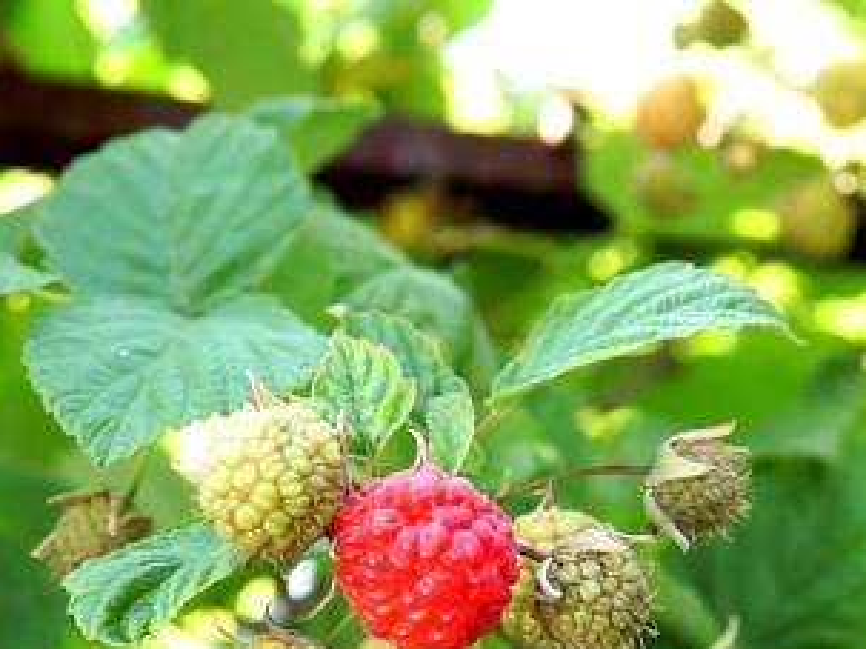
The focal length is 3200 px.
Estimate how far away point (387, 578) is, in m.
0.310
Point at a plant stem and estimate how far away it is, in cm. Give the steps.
Location: (573, 476)
Edge pixels: (498, 498), (650, 467)
Apparent size = √((650 − 498)² + (498 − 467)²) = 155 px
Physical size ≈ 1.6 cm
Depth = focal length × physical size ÷ apparent size = 3200 × 1.6 ÷ 155 = 33.0 cm
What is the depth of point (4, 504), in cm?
45.5
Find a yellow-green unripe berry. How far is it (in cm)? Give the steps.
Location: (272, 478)
Edge pixels: (261, 556), (281, 404)
Apparent size = √((281 − 261)² + (556 − 404)²) = 153 px
Physical size ≈ 1.5 cm
Depth = focal length × physical size ÷ apparent size = 3200 × 1.5 ÷ 153 = 31.4 cm
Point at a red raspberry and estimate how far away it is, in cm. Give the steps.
Location: (424, 561)
Edge pixels: (370, 484), (481, 636)
Apparent size = √((481 − 370)² + (636 − 484)²) = 188 px
Physical size ≈ 1.8 cm
Depth = focal length × physical size ÷ apparent size = 3200 × 1.8 ÷ 188 = 30.6 cm
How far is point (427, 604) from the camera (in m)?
0.309
